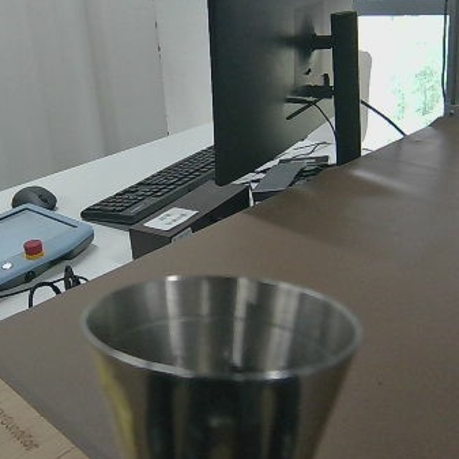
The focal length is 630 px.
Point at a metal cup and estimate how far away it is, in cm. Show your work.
Position in the image: (240, 432)
Endpoints: (108, 398), (334, 398)
Size in the image = 334 - 108 = 226 px
Actual size ≈ 3.5 cm
Distance from the camera = focal length * actual size / size in the image = 630 * 3.5 / 226 = 9.8 cm
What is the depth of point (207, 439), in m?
0.094
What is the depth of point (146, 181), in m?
1.289
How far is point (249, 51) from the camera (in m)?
0.896
